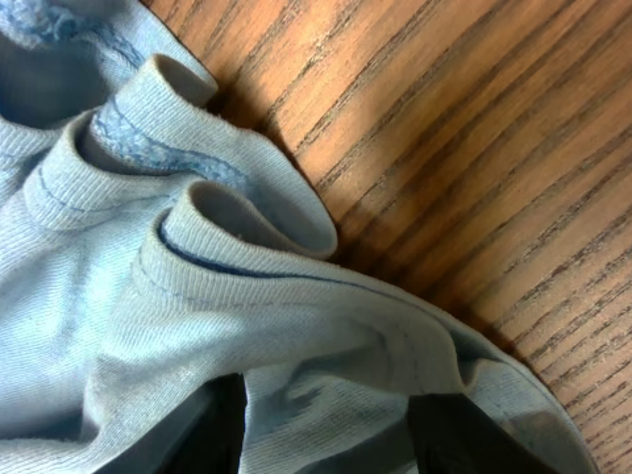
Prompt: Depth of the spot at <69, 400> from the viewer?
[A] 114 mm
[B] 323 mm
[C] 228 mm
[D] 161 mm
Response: A

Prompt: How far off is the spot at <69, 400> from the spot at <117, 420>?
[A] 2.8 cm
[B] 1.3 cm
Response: A

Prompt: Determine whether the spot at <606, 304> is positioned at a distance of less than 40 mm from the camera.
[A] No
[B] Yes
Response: A

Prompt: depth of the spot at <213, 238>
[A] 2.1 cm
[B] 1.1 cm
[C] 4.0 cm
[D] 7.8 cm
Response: D

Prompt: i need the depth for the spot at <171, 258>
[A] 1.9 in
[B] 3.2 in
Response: B

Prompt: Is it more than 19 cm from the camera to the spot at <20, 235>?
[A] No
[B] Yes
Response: A

